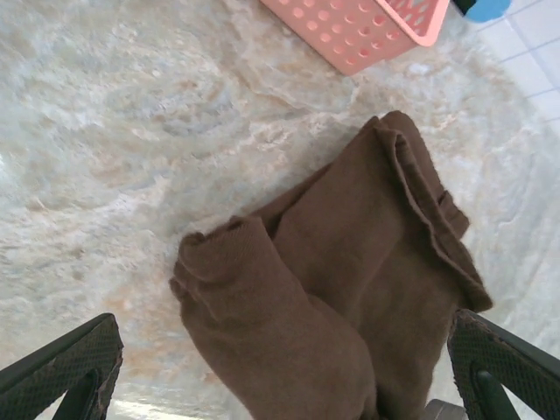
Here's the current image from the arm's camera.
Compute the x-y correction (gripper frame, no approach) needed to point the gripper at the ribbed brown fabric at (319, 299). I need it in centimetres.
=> 2.7cm to the right, 9.9cm down.
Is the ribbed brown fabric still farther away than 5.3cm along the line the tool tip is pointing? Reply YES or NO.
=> YES.
